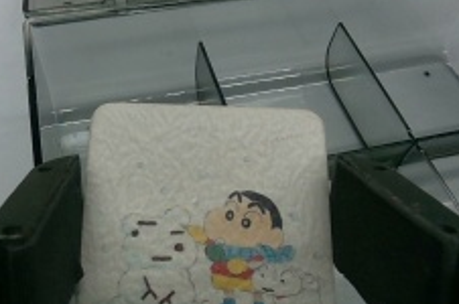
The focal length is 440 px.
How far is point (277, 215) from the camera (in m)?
0.089
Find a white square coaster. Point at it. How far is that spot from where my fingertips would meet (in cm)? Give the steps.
Where the fingertips would meet: pixel (208, 185), depth: about 11.4 cm
White square coaster: pixel (208, 282), depth: about 8.6 cm
Forward = object depth - fingertip depth = 8.6 - 11.4 = -2.8 cm
Right of the fingertips: about -0.2 cm
Down from the fingertips: about 1.7 cm
Distance = sqrt(forward^2 + right^2 + down^2) = sqrt((-2.8)^2 + (-0.2)^2 + 1.7^2) = 3.3 cm
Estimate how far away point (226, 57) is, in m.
0.187
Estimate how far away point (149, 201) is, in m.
0.091
